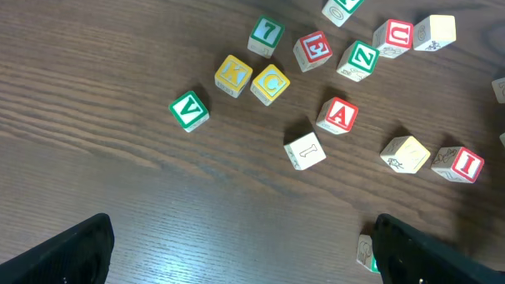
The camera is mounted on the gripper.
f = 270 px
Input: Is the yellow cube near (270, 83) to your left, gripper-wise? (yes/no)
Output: no
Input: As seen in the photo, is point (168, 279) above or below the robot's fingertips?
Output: In the photo, point (168, 279) is below the robot's fingertips.
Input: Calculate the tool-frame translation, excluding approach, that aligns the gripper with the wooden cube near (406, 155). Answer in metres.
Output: Move the gripper 0.176 m right and 0.073 m down.
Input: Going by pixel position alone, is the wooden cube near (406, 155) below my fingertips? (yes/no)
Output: No.
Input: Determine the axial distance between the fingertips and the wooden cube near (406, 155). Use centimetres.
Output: Close to 17.6 cm.
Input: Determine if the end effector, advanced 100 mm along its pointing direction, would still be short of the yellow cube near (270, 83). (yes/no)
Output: yes
